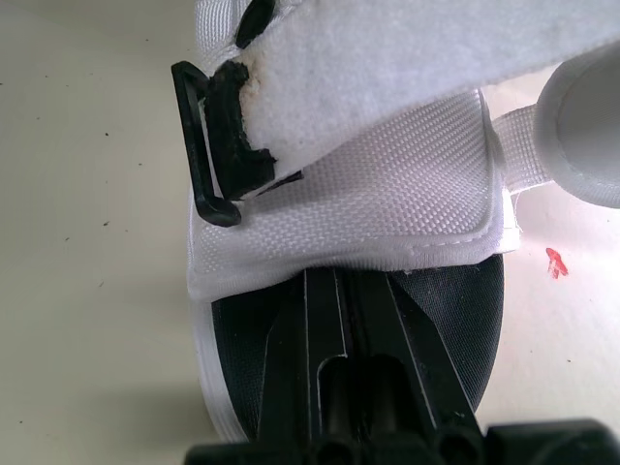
**Question:** Estimate the camera's range to the white strap panel at <387, 194>. Round it.
**Answer:** 3 inches

**Question:** Tell which is farther away: point <63, 367> or the wide white strap at <417, 58>.
A. point <63, 367>
B. the wide white strap at <417, 58>
**Answer:** A. point <63, 367>

**Question:** Quick one: point <503, 72> nearer the lens than point <26, 377>?
A. Yes
B. No
**Answer:** A. Yes

**Question:** Does point <490, 138> fall at a range of less than 10 inches from the camera?
A. No
B. Yes
**Answer:** B. Yes

**Question:** i need the depth for point <275, 208>
A. 3 inches
B. 5 inches
**Answer:** A. 3 inches

**Question:** Is point <544, 121> less than 5.2 inches away from where the picture was taken?
A. Yes
B. No
**Answer:** A. Yes

